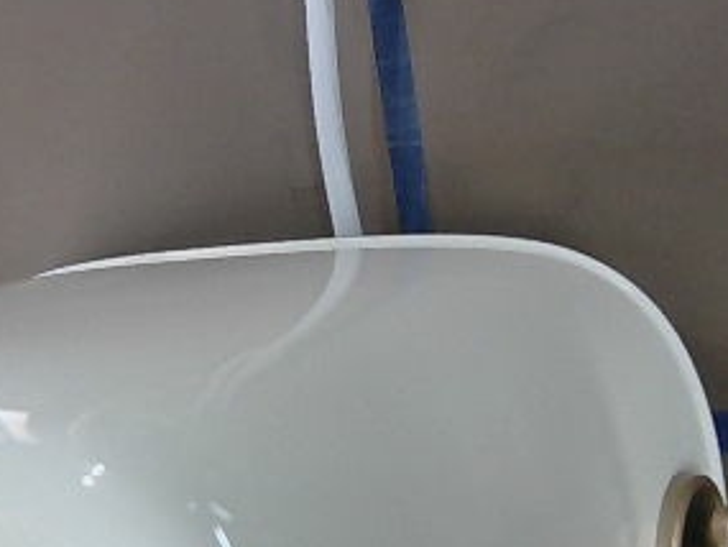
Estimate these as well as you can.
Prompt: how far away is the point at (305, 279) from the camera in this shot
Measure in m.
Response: Its depth is about 0.232 metres.

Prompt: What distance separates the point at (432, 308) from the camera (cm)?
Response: Somewhere near 20.8 centimetres.

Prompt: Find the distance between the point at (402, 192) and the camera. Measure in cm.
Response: 30.5 centimetres.

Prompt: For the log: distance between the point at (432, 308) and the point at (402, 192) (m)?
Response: roughly 0.100 metres

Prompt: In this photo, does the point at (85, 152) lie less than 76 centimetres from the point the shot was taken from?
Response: yes

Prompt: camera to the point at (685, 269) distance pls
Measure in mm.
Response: I'd say 268 millimetres.

